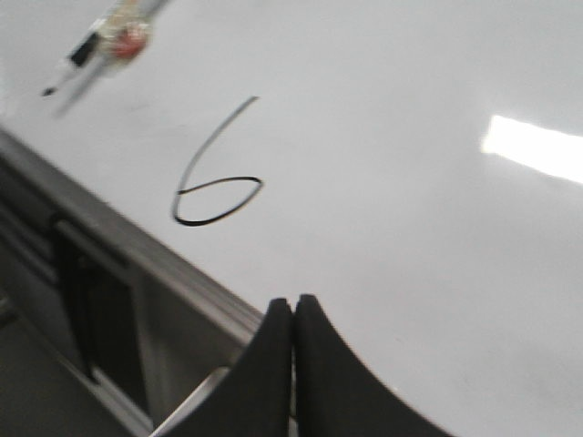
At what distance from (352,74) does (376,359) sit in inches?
6.46

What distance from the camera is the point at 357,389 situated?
0.237ft

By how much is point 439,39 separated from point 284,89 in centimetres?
9.6

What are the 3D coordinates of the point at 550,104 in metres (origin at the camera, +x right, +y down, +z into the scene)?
(0.129, -0.053, 0.228)

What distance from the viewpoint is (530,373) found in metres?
0.20

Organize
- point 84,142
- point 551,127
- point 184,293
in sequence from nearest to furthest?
point 551,127 → point 184,293 → point 84,142

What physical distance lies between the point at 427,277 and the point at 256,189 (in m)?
0.11

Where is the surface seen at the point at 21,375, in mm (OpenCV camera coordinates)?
(-689, 419, 1131)

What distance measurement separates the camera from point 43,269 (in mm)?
561

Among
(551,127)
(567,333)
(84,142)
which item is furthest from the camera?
(84,142)

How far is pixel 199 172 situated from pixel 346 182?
0.10 m

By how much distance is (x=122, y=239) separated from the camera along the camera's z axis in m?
0.28

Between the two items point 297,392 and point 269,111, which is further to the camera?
point 269,111

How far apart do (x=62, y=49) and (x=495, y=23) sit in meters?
0.33

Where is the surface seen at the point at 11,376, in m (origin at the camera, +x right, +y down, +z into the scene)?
(-0.720, 0.425, 1.139)

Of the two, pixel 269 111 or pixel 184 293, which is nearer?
pixel 184 293

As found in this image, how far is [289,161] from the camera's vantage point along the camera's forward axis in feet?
0.88

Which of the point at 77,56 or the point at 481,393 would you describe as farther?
the point at 77,56

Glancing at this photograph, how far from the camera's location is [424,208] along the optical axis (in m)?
0.23

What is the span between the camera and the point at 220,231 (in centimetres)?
26.8

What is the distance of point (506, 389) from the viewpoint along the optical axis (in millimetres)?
199

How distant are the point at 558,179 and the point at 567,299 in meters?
0.06

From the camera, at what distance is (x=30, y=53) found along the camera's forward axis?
393 mm
